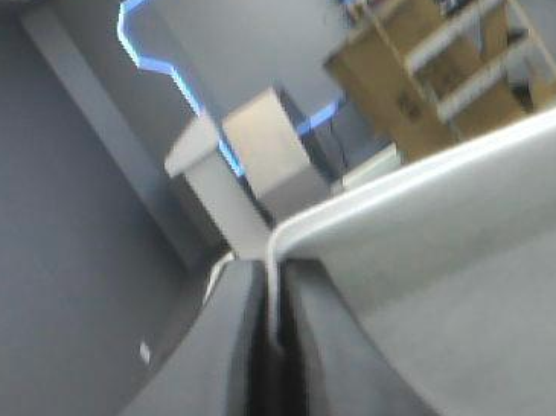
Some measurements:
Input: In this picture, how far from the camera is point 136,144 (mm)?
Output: About 5990 mm
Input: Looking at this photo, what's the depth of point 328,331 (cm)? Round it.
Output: About 9 cm
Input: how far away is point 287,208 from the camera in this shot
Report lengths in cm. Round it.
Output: About 529 cm
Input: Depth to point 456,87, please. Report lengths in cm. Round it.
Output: About 442 cm
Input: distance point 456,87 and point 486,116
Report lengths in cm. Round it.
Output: About 25 cm
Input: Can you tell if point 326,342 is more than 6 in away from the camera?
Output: No
